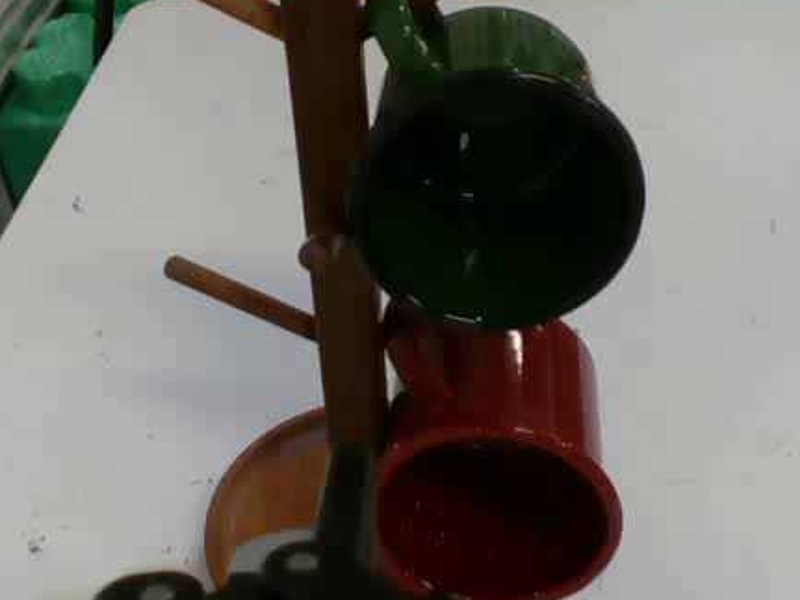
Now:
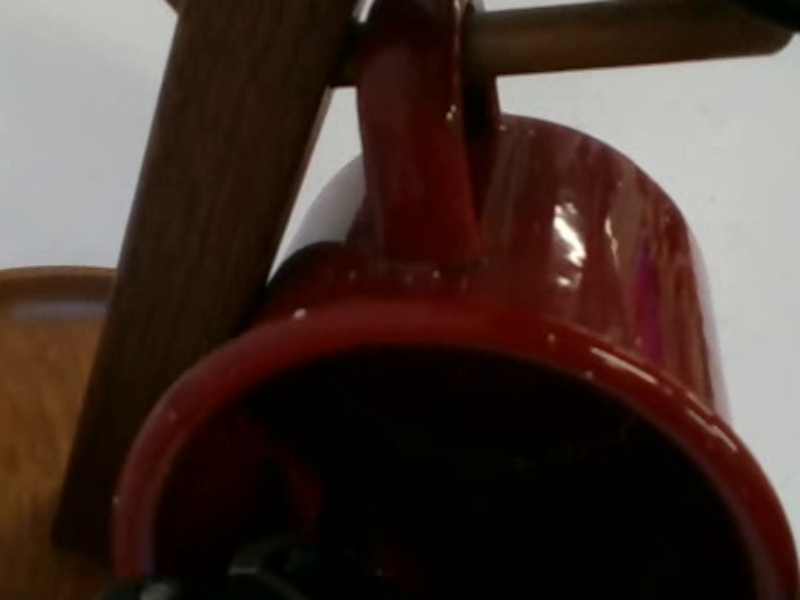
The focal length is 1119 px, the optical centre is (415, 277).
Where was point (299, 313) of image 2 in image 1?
[395, 445]
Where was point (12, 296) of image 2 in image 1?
[279, 440]
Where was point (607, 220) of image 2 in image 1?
[504, 351]
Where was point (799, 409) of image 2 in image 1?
[733, 331]
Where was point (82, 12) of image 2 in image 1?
[243, 245]
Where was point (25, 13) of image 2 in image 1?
[214, 261]
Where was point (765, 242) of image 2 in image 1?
[704, 218]
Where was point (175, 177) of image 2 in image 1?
[336, 399]
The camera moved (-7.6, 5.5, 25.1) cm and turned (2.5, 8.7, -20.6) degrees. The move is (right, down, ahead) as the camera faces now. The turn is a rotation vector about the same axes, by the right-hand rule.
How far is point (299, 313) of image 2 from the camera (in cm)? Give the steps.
Same point in image 1: (395, 445)
Lens distortion: small
Without the rotation = (395, 445) rotated by (-2.5, -8.7, 20.6) degrees = (157, 449)
Parallax in x = 157 - 299 = -142 px
Pixels from centre = 157 - 415 = -258 px
Depth = (focal length * move right - pixels from centre * move ahead) / parallax = (1119 * (-7.6) - (-258) * 25.1) / (-142) = (-8504.4 - (-6475.8)) / (-142) = -2028.6 / (-142) = 14.3 cm
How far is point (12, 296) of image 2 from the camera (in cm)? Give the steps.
Same point in image 1: (279, 440)
Lens distortion: small
Without the rotation = (279, 440) rotated by (-2.5, -8.7, 20.6) degrees = (44, 404)
Parallax in y = 404 - 296 = 108 px
Pixels from centre = 404 - 277 = 127 px
Depth = (focal length * move down - pixels from centre * move ahead) / parallax = (1119 * 5.5 - 127 * 25.1) / 108 = (6154.5 - 3187.7) / 108 = 2966.8 / 108 = 27.5 cm
